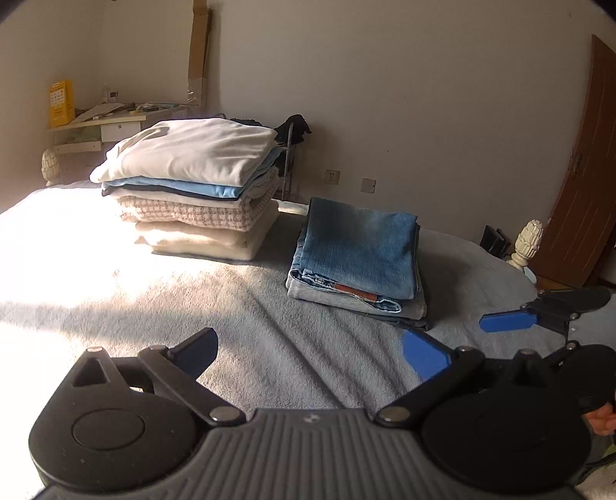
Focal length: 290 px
Prompt: What is the distance between the camera and the point at column 357, row 119?
A: 2.56 metres
B: 1.37 metres
Response: B: 1.37 metres

Prompt: Need the camera-distance difference: the point at column 460, row 179 minus the point at column 305, row 278.
A: 0.54 metres
B: 0.27 metres
C: 1.07 metres
D: 2.12 metres
Response: C: 1.07 metres

Prompt: If you measured from the camera, would the point at column 422, row 193 or the point at column 276, row 292 be closer?
A: the point at column 422, row 193
B: the point at column 276, row 292
Response: B: the point at column 276, row 292

Prompt: Distance of the point at column 527, row 372 from the lens?
A: 0.11 metres
B: 0.07 metres
Response: B: 0.07 metres

Prompt: Find the distance between the point at column 409, row 207 and the camera.
A: 1.62 metres
B: 0.67 metres
C: 1.04 metres
Response: A: 1.62 metres

